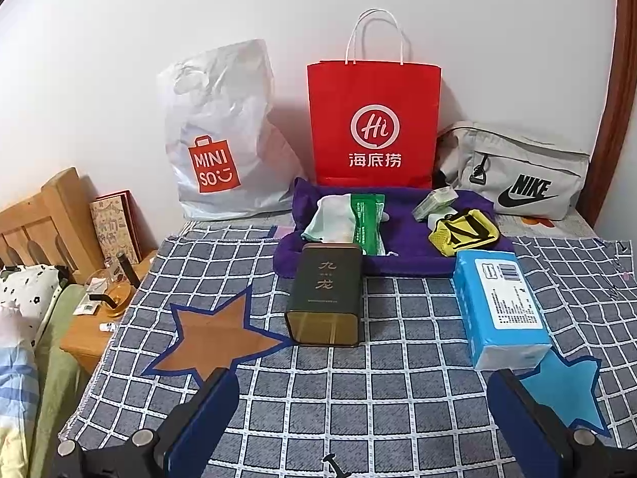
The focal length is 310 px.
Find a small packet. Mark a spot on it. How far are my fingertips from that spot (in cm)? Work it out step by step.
Where the fingertips would meet: at (362, 365), depth: about 13.1 cm
Small packet: at (434, 201), depth: about 49.3 cm
Forward = object depth - fingertip depth = 49.3 - 13.1 = 36.2 cm
Right of the fingertips: about 11.9 cm
Down from the fingertips: about -17.1 cm
Total distance = sqrt(forward^2 + right^2 + down^2) = sqrt(36.2^2 + 11.9^2 + (-17.1)^2) = 41.8 cm
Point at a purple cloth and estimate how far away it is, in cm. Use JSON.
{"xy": [409, 257], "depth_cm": 43.3}
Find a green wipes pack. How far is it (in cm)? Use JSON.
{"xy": [366, 223], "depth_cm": 47.7}
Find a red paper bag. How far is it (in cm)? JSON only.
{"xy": [374, 122], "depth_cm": 49.6}
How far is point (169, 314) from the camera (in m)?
0.383
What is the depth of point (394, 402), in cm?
31.1
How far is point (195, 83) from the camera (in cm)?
35.5
